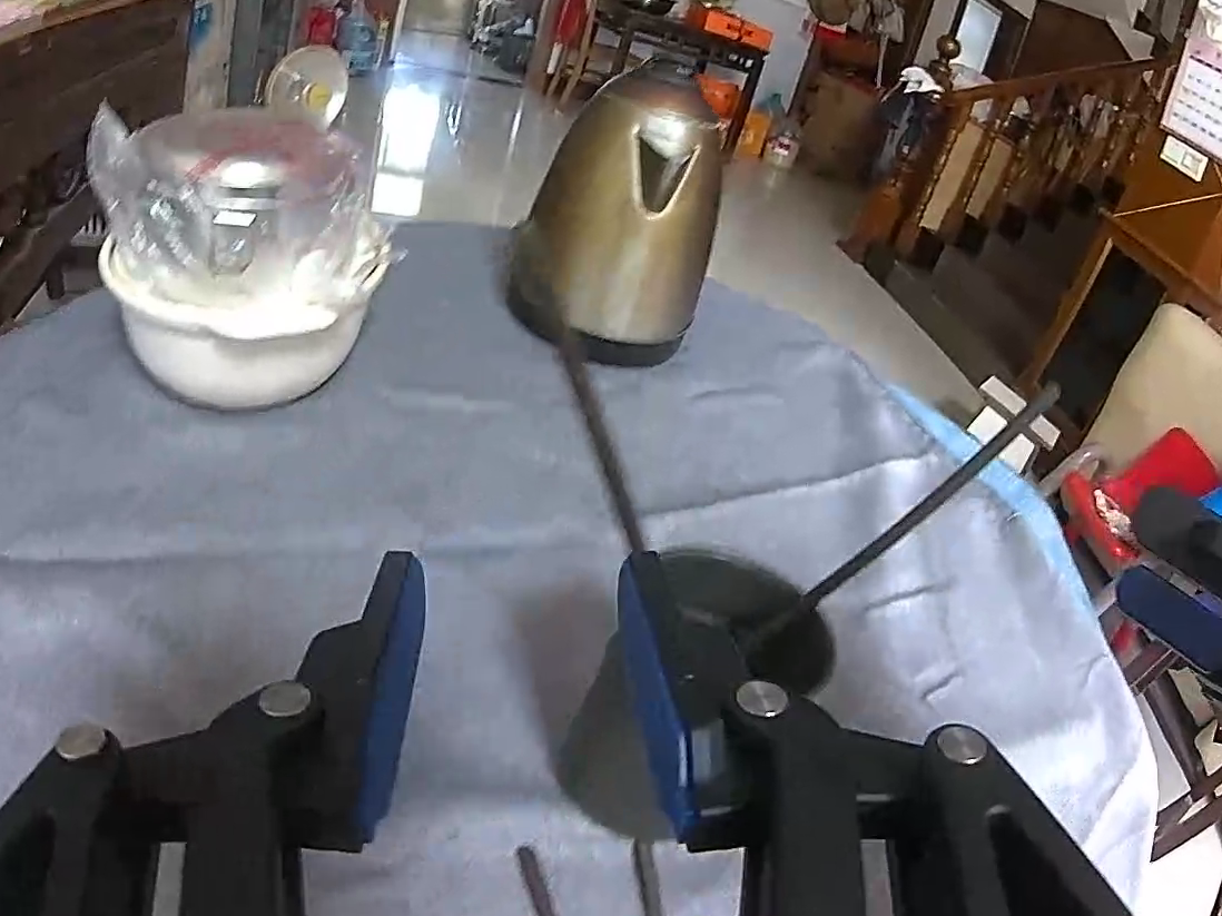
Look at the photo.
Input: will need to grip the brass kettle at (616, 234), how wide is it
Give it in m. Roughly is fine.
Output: ~0.14m
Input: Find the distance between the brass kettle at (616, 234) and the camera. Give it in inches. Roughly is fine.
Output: ~18in
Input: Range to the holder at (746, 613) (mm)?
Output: ~241mm
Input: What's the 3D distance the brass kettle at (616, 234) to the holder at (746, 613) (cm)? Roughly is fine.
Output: ~30cm
